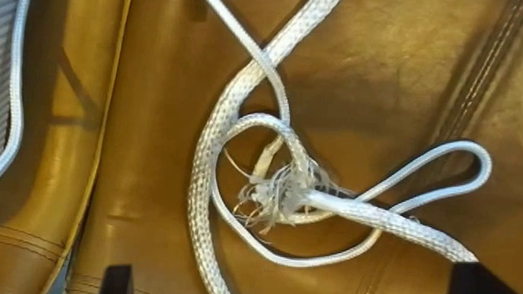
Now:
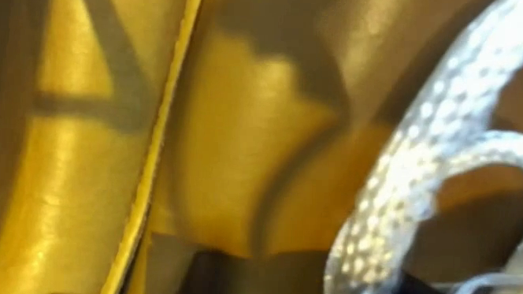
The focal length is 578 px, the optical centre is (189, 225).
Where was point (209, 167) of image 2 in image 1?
[125, 143]
